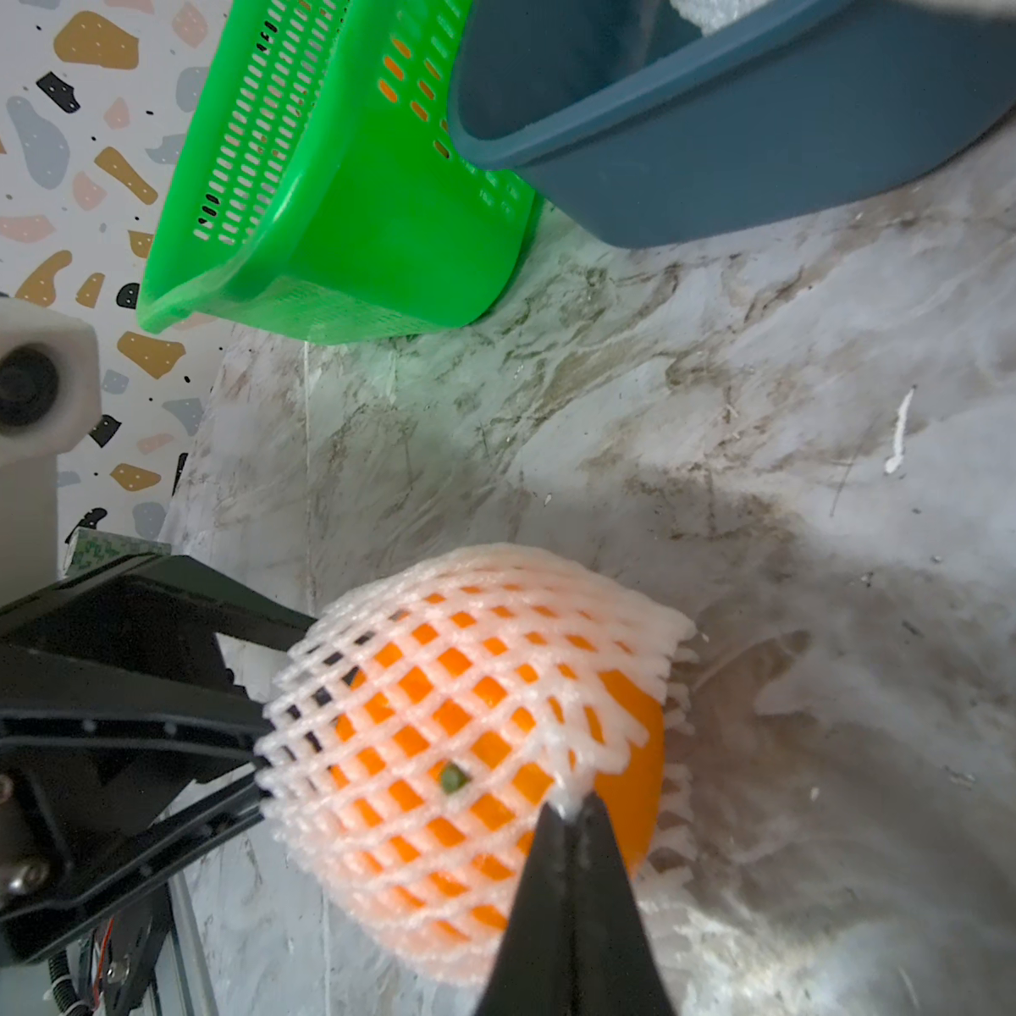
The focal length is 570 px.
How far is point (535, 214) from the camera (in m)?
0.250
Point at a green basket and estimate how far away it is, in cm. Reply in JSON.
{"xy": [334, 230], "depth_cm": 18.6}
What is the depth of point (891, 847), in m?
0.112
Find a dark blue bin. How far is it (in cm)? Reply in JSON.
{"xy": [678, 135], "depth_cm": 13.5}
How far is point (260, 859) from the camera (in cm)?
27.5
